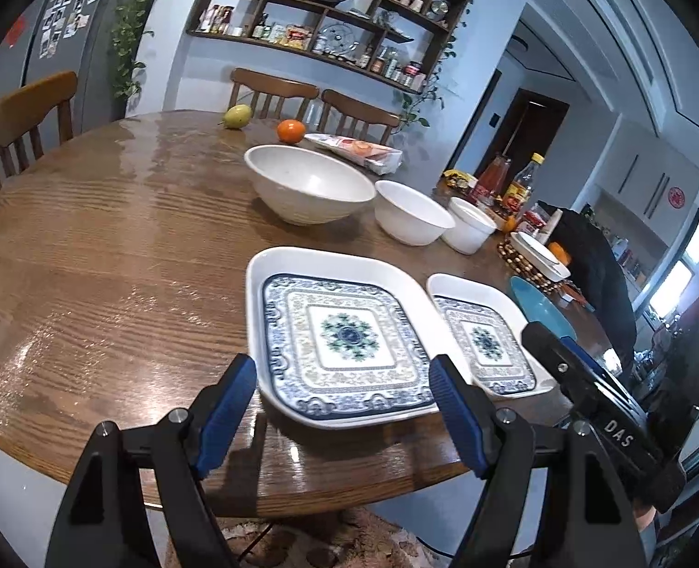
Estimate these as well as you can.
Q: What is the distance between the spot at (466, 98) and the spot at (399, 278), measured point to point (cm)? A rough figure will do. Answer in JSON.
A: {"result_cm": 172}
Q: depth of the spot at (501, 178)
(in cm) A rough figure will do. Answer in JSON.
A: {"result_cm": 64}
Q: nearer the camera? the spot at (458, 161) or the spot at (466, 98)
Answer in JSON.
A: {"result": "spot at (466, 98)"}
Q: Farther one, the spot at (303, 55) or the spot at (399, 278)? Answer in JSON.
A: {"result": "spot at (303, 55)"}
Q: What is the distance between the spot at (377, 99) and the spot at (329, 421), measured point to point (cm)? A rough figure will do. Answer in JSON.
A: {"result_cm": 162}
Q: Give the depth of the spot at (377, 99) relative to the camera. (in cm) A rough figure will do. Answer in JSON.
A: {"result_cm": 132}
